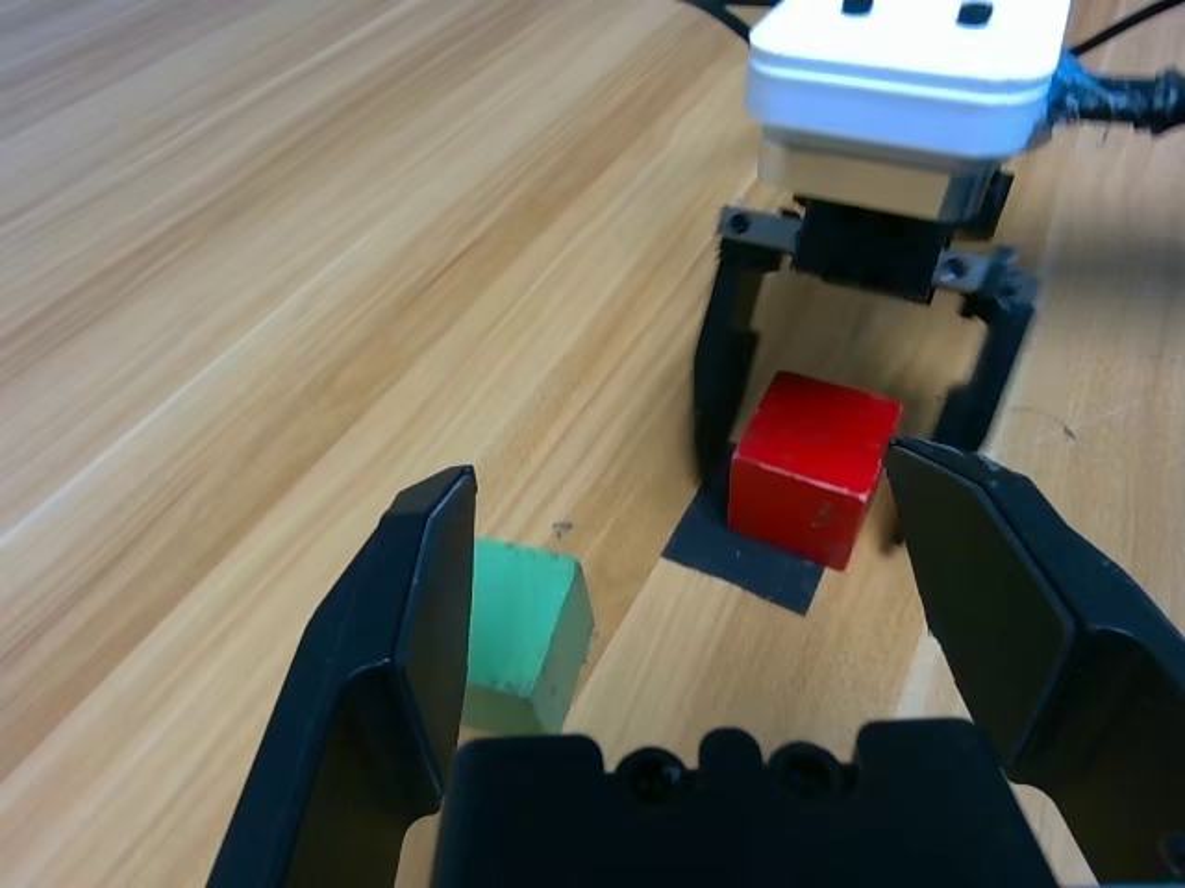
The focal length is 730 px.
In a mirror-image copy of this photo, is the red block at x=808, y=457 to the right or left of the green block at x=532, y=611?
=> Left.
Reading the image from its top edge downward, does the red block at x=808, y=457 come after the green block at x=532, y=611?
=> No.
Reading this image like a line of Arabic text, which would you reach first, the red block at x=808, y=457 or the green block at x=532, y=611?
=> The red block.
